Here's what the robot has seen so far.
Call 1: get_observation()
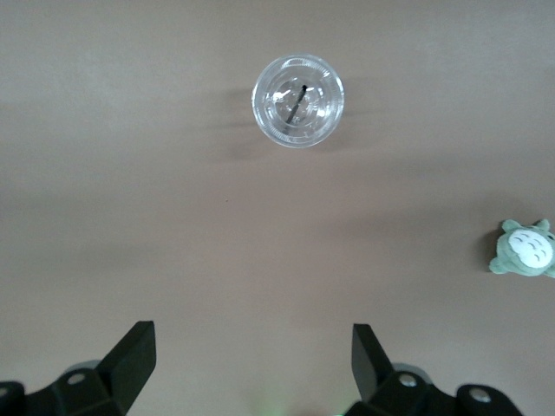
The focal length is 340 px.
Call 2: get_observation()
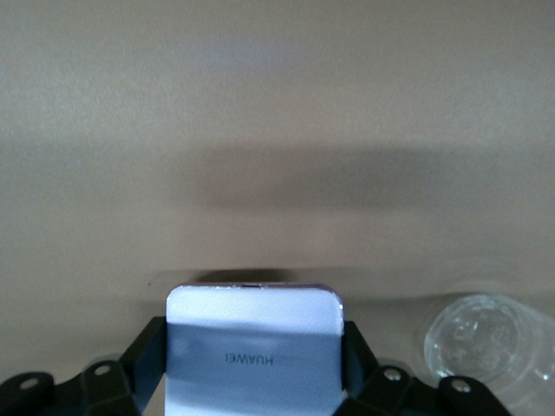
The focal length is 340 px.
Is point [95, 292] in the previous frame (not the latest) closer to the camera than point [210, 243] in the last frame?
no

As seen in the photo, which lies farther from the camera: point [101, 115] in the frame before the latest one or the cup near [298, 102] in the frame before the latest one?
point [101, 115] in the frame before the latest one

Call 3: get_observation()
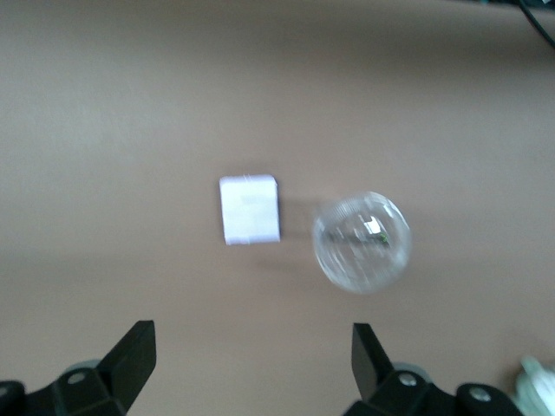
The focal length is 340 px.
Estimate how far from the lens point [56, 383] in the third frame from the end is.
0.104 m

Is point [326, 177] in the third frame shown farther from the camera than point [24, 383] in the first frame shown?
no

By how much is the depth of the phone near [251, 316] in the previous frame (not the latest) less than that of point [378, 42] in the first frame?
0.340 m

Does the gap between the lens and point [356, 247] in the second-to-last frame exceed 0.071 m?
yes

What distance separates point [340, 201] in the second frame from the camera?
0.162 m

